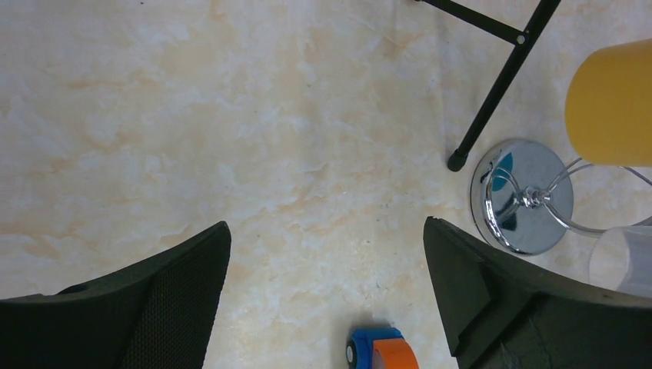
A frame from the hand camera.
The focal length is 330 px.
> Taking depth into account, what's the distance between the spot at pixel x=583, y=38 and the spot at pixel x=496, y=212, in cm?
Looks like 30.6 cm.
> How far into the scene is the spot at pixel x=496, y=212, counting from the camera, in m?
0.391 m from the camera.
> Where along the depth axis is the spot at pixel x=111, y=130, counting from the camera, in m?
Its depth is about 0.298 m.
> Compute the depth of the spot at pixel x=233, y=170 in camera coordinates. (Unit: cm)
It's roughly 32.7 cm from the lens.
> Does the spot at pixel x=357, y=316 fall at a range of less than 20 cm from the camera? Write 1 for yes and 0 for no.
0
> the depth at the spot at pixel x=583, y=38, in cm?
About 47.2 cm from the camera.
